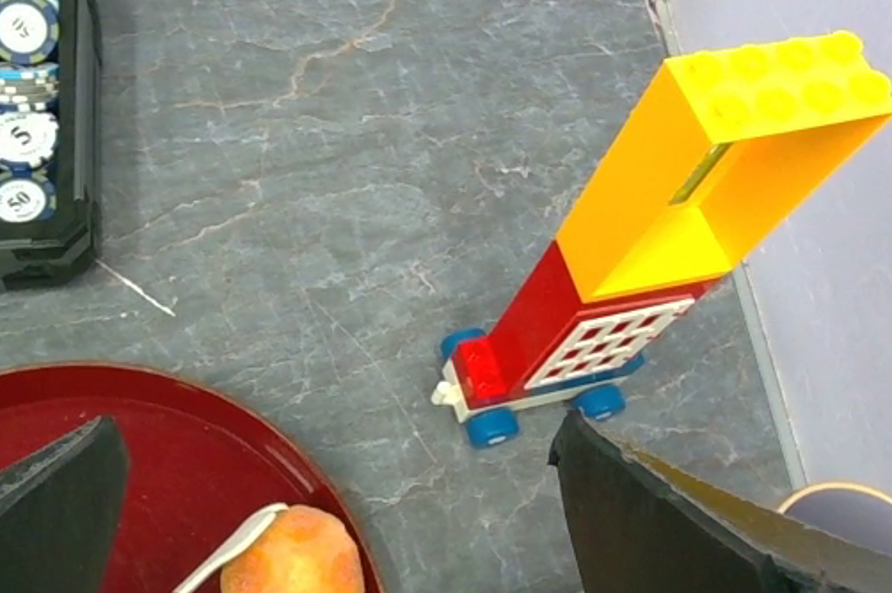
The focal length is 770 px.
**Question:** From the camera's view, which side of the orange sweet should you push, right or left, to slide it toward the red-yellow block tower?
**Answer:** Left

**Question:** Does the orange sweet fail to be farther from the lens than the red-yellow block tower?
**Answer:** No

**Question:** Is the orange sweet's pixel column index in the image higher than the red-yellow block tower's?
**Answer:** No

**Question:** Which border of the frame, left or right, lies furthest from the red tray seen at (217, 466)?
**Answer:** Right

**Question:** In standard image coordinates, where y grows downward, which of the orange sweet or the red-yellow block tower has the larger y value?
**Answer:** The orange sweet

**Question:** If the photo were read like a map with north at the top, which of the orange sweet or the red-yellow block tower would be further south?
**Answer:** The orange sweet

